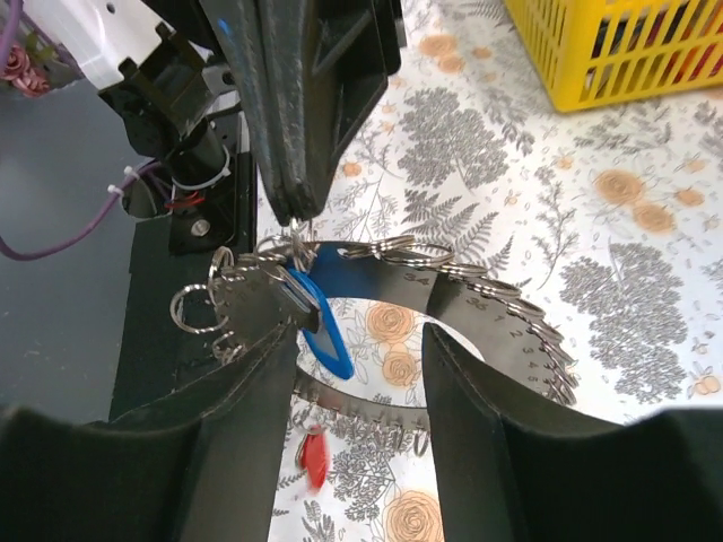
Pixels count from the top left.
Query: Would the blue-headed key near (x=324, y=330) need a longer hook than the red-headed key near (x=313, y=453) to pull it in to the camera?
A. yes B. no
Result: B. no
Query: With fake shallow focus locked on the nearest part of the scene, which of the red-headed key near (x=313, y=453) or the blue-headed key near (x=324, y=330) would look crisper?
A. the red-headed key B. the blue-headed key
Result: B. the blue-headed key
